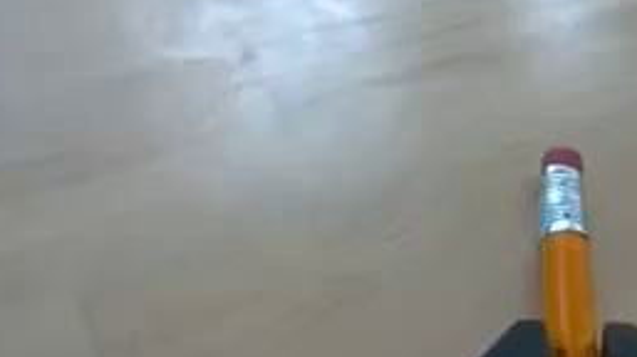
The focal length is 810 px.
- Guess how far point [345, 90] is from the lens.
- 14.1 cm
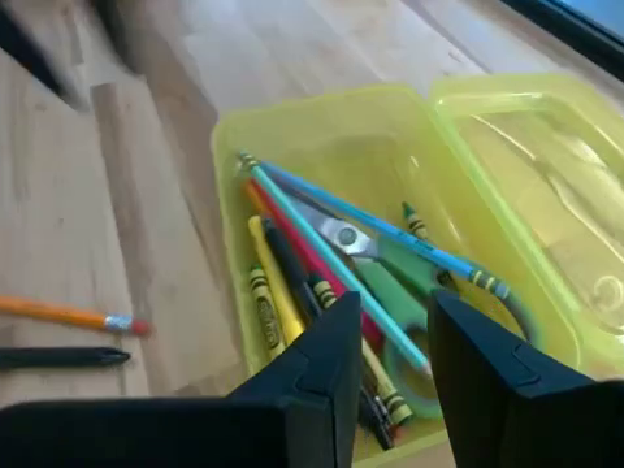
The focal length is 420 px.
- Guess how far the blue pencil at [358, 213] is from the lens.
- 24.8 cm
